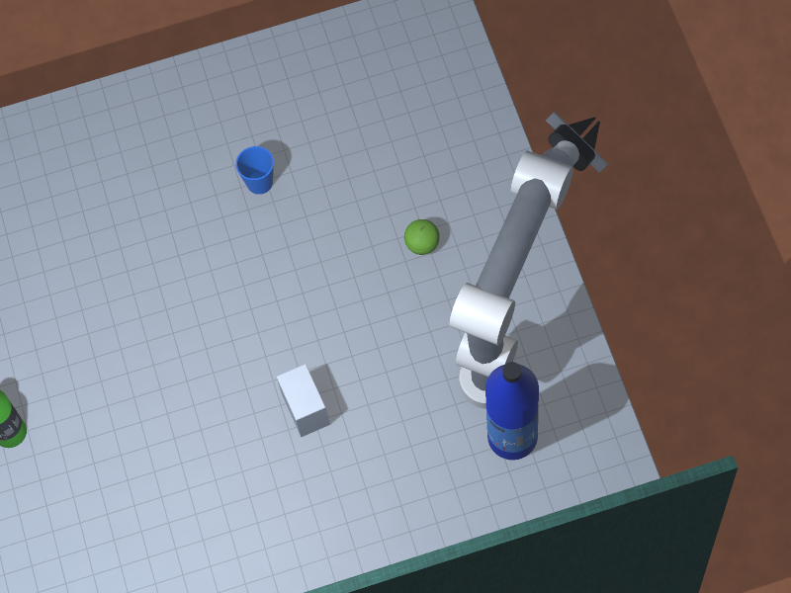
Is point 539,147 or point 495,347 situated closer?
point 495,347

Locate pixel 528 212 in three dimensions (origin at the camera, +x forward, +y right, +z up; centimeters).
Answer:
(322.5, 22.1, 13.9)

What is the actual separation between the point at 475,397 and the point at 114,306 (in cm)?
68.9

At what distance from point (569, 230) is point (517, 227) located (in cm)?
117.4

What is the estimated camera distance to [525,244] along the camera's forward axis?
10.492ft

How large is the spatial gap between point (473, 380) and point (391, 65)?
688 millimetres

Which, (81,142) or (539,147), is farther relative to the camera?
(539,147)

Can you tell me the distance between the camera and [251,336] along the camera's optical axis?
3.51 metres

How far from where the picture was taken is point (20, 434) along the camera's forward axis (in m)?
3.43

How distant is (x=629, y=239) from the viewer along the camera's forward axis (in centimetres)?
434.6

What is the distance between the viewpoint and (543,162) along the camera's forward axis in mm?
3278

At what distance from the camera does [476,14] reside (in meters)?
3.76

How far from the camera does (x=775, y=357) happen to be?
13.815ft

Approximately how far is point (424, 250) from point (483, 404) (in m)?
0.31

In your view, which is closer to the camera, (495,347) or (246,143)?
(495,347)

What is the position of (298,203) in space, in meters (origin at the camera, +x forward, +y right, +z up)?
(3.612, -0.181, 0.174)

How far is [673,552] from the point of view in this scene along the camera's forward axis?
3096mm
